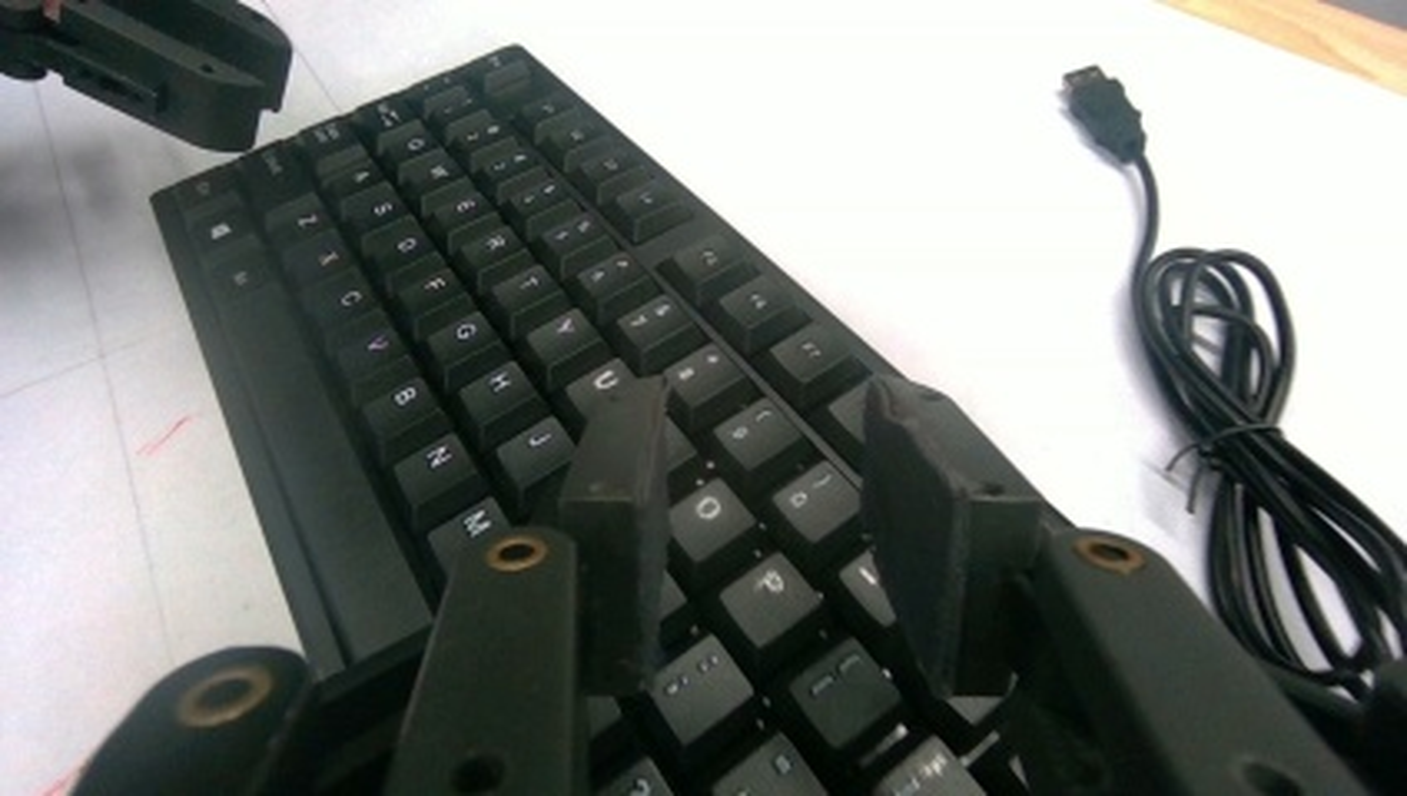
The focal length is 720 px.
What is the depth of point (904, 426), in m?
0.09
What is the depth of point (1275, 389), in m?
0.16
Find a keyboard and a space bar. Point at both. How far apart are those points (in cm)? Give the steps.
Keyboard: pixel (452, 263), depth ≈ 18.8 cm
Space bar: pixel (373, 601), depth ≈ 13.2 cm
Offset across the image ≈ 7.3 cm
Depth offset = 18.8 - 13.2 = 5.6 cm
Straight-line distance = sqrt(offset across the image^2 + depth offset^2) = sqrt(7.3^2 + 5.6^2) = 9.2 cm
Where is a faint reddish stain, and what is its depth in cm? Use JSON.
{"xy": [154, 446], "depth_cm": 17.7}
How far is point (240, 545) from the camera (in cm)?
15.9
